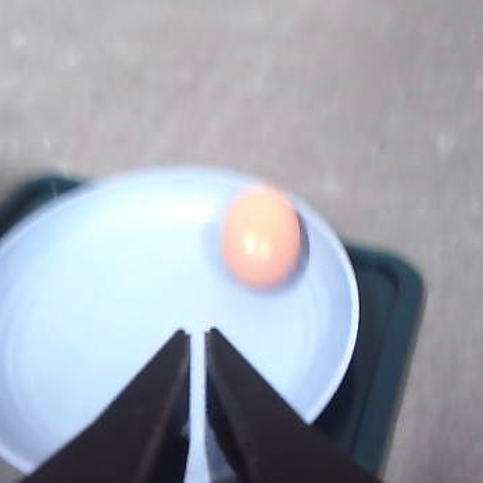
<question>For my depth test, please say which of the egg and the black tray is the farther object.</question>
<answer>the egg</answer>
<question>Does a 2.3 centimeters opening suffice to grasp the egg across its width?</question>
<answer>no</answer>
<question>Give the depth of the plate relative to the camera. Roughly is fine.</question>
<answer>35 centimeters</answer>
